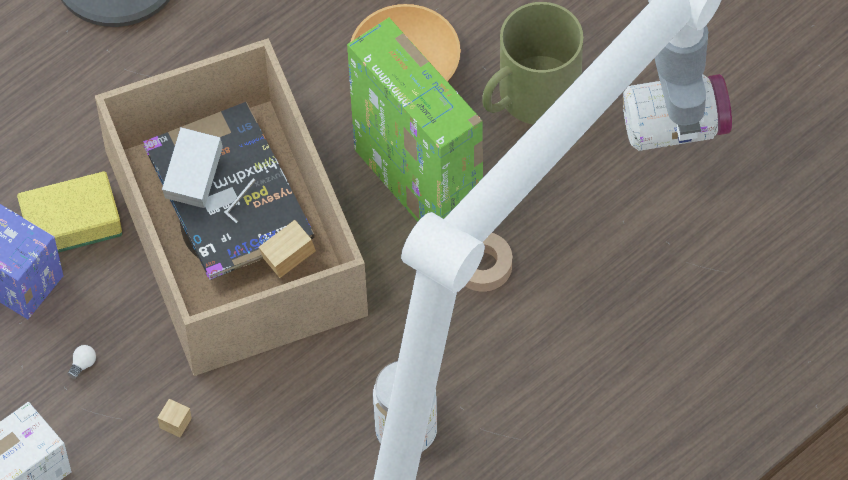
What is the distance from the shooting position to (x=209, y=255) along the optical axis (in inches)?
144.68

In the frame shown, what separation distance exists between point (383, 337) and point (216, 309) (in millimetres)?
211

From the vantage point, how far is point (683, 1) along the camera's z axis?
11.104 feet

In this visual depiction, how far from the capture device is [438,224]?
123.78 inches

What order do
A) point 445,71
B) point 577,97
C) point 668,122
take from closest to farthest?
point 577,97, point 668,122, point 445,71

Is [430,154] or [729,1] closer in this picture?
[430,154]

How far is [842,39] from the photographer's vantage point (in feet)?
12.689

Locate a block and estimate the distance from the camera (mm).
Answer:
[287, 248], 3650 mm

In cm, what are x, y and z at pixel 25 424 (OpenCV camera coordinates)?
(-41.6, 19.2, 357.2)

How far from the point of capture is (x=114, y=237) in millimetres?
3758

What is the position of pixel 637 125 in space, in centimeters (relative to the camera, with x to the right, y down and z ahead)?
(22.4, -12.0, 358.5)

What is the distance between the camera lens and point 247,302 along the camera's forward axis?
3583mm

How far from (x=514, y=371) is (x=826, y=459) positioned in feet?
3.520

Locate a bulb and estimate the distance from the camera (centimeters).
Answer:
[81,360], 366.5 centimeters

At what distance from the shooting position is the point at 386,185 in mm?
3783

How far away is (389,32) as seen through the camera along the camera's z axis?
11.875ft

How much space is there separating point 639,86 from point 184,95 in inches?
20.24

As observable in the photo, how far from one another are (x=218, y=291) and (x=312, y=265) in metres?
0.106

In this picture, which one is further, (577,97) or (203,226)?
(203,226)
